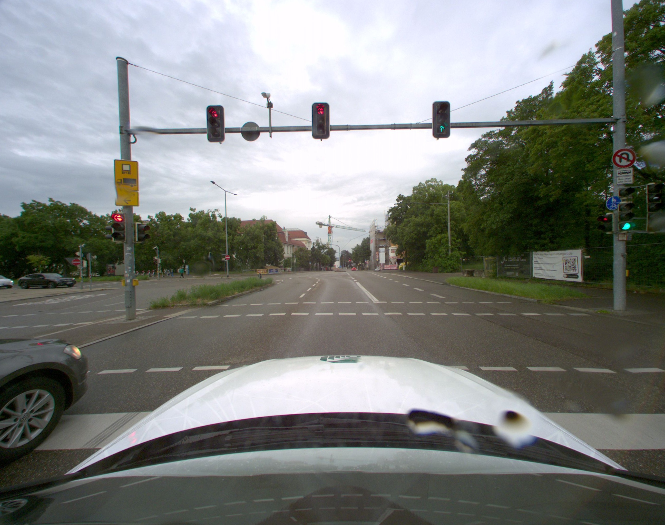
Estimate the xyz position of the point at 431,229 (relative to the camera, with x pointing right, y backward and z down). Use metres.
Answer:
(13.99, -36.78, -4.56)

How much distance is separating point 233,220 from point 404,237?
40.3 meters

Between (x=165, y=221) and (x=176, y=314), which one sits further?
(x=165, y=221)

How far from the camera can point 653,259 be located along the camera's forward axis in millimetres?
10400

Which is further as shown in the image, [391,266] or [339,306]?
[391,266]

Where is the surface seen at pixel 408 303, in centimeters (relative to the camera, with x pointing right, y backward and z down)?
(271, -944, 158)

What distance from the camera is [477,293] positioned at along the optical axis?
1265cm

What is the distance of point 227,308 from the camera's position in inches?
359

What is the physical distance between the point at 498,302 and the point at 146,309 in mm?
13657

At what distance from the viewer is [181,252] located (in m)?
48.9

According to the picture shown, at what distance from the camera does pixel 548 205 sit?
49.5 feet

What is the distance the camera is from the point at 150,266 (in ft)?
190

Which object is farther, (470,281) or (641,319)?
(470,281)

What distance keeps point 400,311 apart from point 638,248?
12356mm

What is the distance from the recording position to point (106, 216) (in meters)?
56.3

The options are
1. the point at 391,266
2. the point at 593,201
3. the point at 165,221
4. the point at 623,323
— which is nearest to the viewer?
the point at 623,323

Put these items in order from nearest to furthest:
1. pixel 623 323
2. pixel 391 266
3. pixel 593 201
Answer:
pixel 623 323 < pixel 593 201 < pixel 391 266

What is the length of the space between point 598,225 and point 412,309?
6264mm

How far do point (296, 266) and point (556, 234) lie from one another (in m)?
56.0

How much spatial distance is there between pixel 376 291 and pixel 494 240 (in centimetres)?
1141

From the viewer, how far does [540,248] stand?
15746 millimetres

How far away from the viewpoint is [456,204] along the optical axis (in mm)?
37637

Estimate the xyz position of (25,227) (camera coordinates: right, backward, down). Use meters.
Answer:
(-55.17, -44.07, -5.82)
